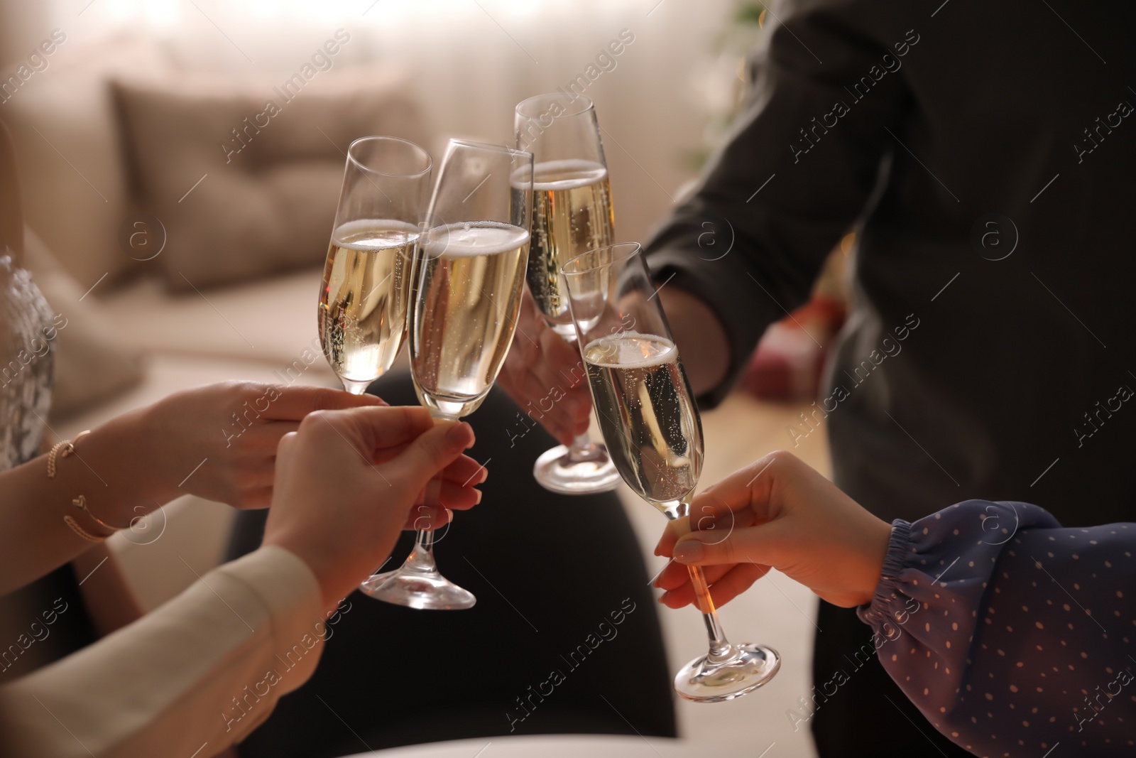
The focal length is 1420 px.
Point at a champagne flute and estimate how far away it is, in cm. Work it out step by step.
Pixel: (463, 317)
Edges: (416, 607), (491, 147)
Apparent size = sqrt((491 - 416)^2 + (607 - 147)^2) = 466 px
Physical size ≈ 22.6 cm
Depth = focal length * physical size / apparent size = 1420 * 22.6 / 466 = 68.9 cm
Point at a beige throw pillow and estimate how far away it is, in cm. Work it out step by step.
Pixel: (250, 165)
Edges: (141, 206), (414, 106)
Apparent size = sqrt((414 - 141)^2 + (206 - 106)^2) = 291 px
Physical size ≈ 40.5 cm
Depth = focal length * physical size / apparent size = 1420 * 40.5 / 291 = 197.6 cm
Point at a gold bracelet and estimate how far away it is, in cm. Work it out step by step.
Pixel: (81, 498)
Edges: (59, 442), (96, 541)
Apparent size = sqrt((96 - 59)^2 + (541 - 442)^2) = 106 px
Physical size ≈ 5.6 cm
Depth = focal length * physical size / apparent size = 1420 * 5.6 / 106 = 75.0 cm
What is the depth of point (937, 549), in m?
0.706
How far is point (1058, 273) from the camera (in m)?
0.891
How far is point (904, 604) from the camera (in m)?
0.705
